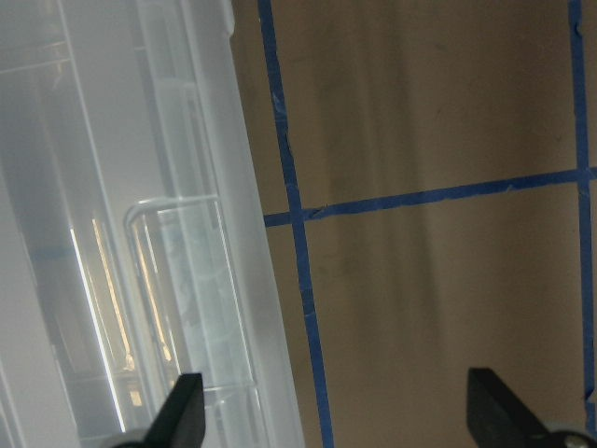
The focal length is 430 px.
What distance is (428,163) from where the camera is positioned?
0.351 m

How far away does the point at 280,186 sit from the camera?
35.1cm

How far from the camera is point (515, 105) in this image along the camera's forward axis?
0.345m

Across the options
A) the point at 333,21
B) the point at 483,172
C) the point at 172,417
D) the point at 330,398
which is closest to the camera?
the point at 172,417

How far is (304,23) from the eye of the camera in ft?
1.084

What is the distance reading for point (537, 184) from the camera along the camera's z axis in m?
0.356

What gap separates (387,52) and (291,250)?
0.569 ft

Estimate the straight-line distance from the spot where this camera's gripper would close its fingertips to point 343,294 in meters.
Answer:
0.209

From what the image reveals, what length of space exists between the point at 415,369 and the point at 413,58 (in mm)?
260

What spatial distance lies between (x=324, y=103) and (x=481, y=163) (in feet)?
0.449

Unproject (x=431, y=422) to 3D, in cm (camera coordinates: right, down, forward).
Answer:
(11.8, 17.8, 39.0)

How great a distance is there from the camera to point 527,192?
35.6cm

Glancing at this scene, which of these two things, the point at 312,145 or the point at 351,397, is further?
the point at 351,397

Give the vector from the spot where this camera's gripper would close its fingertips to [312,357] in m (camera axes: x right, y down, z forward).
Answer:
(-0.001, 0.058, 0.216)

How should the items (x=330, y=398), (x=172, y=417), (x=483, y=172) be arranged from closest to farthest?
1. (x=172, y=417)
2. (x=483, y=172)
3. (x=330, y=398)

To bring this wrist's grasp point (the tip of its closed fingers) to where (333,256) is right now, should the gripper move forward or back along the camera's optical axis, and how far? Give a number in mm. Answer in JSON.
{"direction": "forward", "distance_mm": 201}

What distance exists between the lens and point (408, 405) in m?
0.386

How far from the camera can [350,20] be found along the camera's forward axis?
33.1 cm

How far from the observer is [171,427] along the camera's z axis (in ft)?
0.368

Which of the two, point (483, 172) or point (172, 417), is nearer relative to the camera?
point (172, 417)

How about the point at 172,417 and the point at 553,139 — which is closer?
the point at 172,417

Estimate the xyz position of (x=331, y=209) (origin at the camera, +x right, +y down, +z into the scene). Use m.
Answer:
(0.025, -0.012, 0.355)

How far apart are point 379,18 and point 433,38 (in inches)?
1.76

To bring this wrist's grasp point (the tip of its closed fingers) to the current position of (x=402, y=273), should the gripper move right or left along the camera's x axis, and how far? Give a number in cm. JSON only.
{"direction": "right", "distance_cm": 7.4}

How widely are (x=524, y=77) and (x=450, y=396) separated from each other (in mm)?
276

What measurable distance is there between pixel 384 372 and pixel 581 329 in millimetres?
176

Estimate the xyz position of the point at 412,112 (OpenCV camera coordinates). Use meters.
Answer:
(0.089, -0.088, 0.344)
